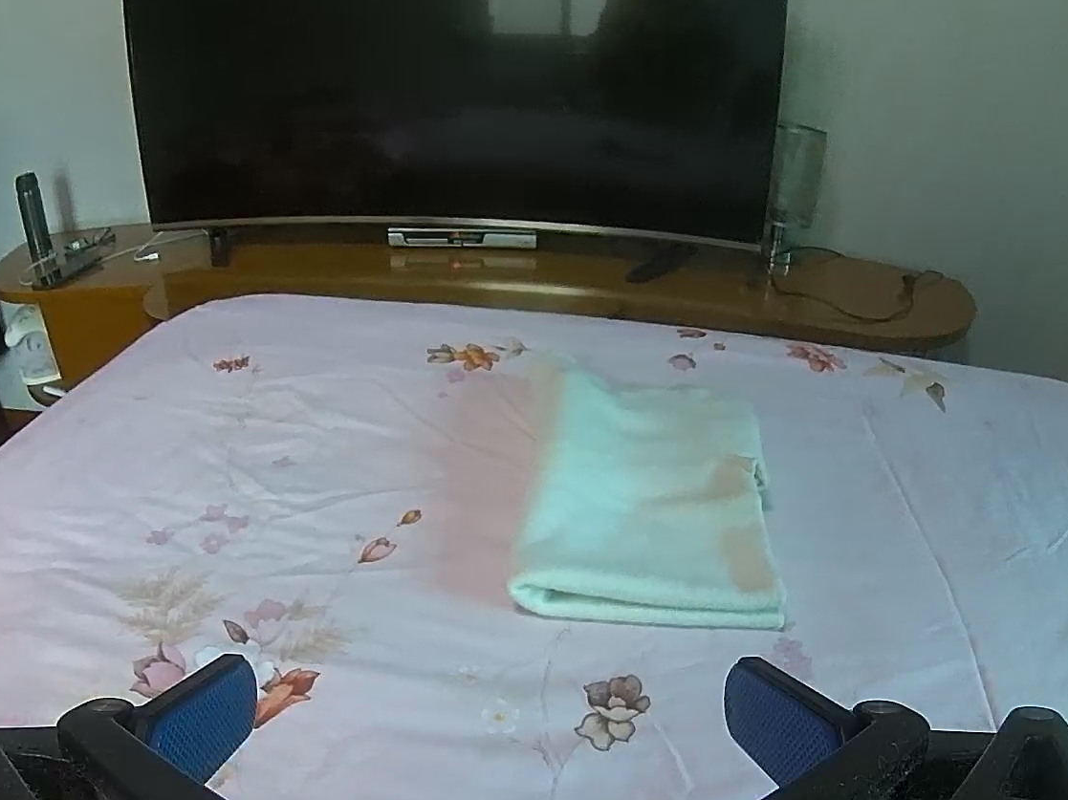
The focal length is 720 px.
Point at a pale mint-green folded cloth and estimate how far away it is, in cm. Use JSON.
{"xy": [645, 500], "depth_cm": 50.9}
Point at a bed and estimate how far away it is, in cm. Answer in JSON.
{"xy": [302, 481], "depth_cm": 56.1}
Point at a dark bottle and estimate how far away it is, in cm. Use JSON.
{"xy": [32, 213], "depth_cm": 141.6}
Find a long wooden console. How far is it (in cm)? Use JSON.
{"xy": [493, 280], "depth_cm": 119.3}
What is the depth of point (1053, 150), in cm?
108.3
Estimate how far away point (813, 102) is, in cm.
118.6
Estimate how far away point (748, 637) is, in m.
0.437
